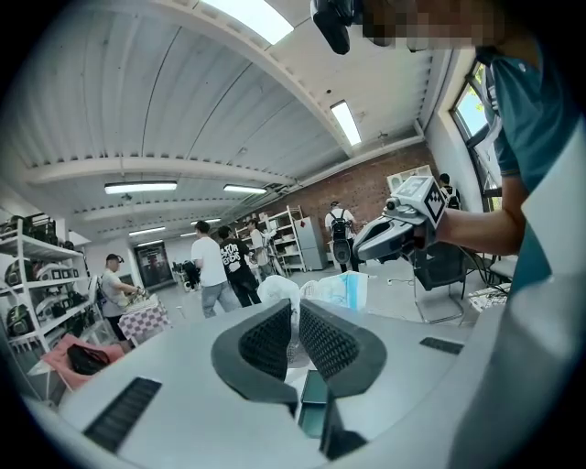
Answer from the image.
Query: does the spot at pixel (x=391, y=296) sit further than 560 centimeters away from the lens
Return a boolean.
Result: False
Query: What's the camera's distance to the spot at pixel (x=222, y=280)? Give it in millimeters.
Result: 2012 millimeters.
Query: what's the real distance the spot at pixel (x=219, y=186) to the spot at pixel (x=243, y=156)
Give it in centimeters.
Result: 185.1 centimeters.
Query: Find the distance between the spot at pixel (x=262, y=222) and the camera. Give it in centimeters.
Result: 634.5 centimeters.
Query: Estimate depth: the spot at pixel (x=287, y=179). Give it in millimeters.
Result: 5432 millimeters.
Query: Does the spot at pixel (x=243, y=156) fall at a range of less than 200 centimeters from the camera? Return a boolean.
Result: False
